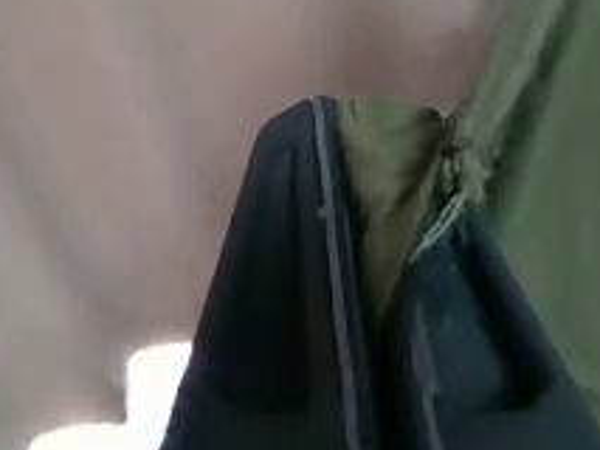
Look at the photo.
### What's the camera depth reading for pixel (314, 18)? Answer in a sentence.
Pixel (314, 18) is at a depth of 37.5 in.

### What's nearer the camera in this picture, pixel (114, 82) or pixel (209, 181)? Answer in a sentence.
Between pixel (114, 82) and pixel (209, 181), the one more in the foreground is pixel (114, 82).

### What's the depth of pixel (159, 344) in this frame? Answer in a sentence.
Pixel (159, 344) is at a depth of 40.9 in.

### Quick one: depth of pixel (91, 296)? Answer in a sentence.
From the viewpoint of this photo, pixel (91, 296) is 37.2 in away.

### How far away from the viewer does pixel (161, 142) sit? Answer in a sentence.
From the viewpoint of this photo, pixel (161, 142) is 35.2 in away.

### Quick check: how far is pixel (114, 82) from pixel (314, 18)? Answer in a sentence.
distance from pixel (114, 82) to pixel (314, 18) is roughly 9.5 in

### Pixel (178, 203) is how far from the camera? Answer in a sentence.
In this image, the depth of pixel (178, 203) is roughly 37.3 in.

